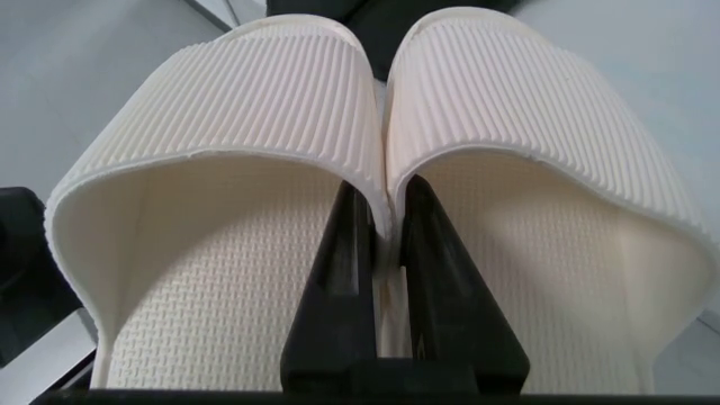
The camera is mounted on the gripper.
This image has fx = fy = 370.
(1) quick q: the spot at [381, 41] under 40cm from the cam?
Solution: yes
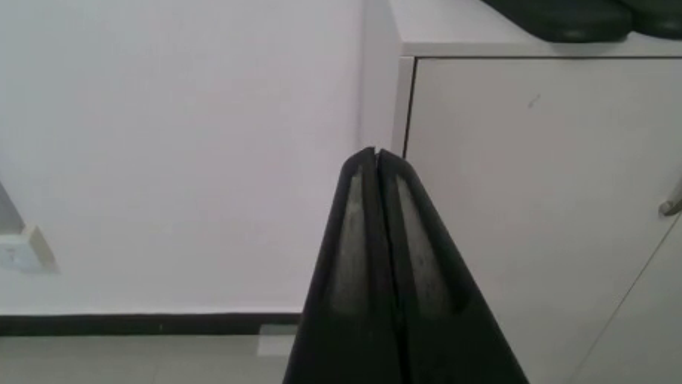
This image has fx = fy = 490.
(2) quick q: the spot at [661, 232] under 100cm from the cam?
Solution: yes
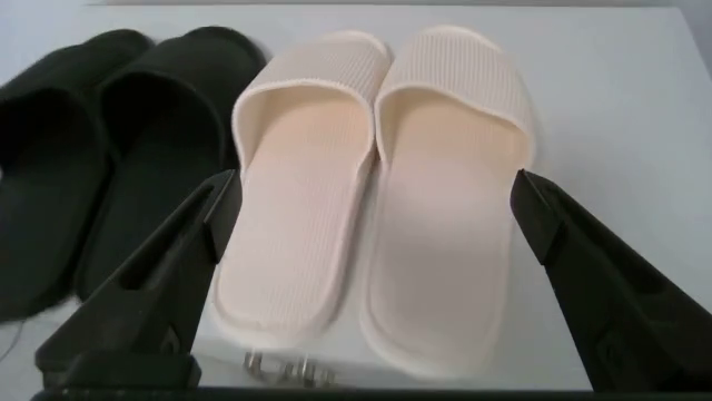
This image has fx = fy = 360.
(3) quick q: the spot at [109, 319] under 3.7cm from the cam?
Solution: no
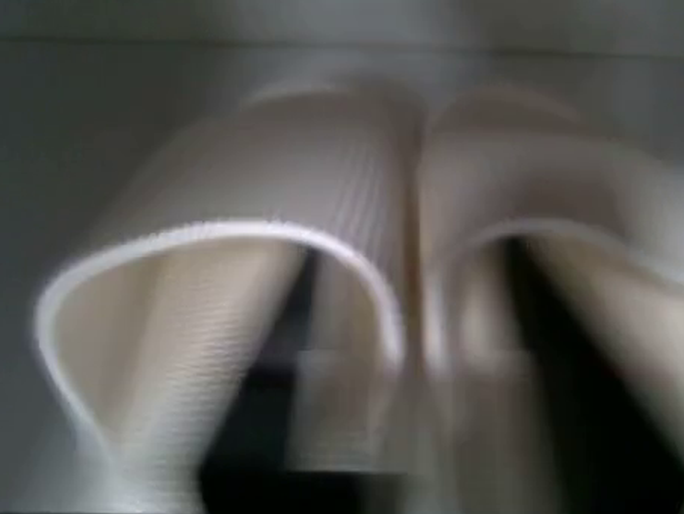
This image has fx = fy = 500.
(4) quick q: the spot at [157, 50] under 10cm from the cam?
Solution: no
